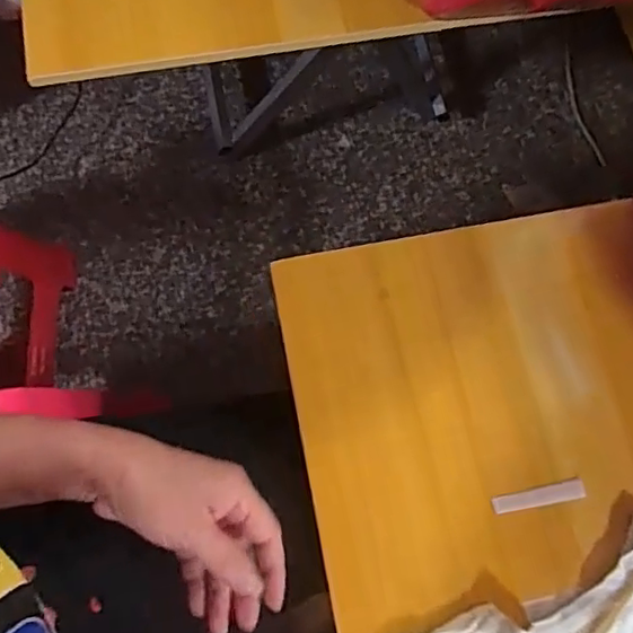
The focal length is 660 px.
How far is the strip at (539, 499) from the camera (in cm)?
41.9
